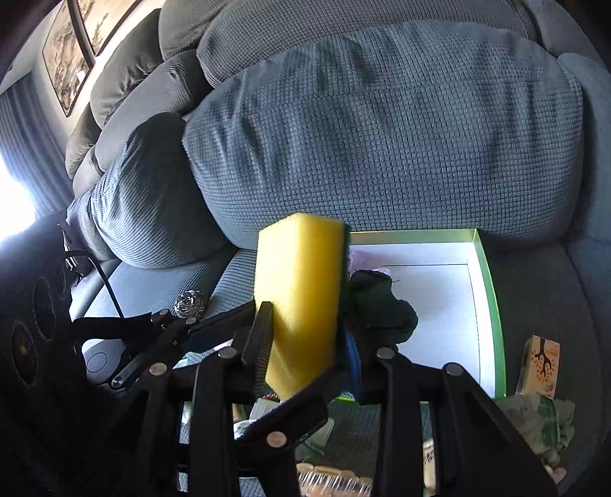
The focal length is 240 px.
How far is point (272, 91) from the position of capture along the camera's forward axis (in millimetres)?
252

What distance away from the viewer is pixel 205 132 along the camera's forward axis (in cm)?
30.4

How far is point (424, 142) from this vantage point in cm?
21.3

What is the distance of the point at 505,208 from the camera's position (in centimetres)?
20.5

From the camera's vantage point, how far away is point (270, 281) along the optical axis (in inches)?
4.57

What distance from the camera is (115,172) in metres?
0.367

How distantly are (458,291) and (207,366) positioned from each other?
0.975 ft

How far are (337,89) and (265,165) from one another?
133 mm

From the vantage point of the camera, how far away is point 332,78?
0.225 metres

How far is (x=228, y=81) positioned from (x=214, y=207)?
0.220 meters

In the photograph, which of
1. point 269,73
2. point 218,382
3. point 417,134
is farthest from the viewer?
point 269,73

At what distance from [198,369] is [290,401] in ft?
0.120

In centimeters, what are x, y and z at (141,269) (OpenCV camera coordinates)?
(-51.0, 6.2, 58.6)

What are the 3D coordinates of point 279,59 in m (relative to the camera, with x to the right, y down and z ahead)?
(-0.040, -0.273, 0.254)

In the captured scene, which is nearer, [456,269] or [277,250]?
[277,250]

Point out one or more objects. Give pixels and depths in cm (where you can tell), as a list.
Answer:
- green-rimmed white box (491, 291): 18.0 cm
- small printed carton (540, 367)
- dark cloth (382, 306): 10.8 cm
- sponge (302, 291): 9.6 cm
- green-white wrapper (542, 421)
- big cushion (382, 134): 23.0 cm

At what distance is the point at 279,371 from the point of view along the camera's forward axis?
4.05 inches

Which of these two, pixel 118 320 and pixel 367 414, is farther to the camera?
pixel 367 414
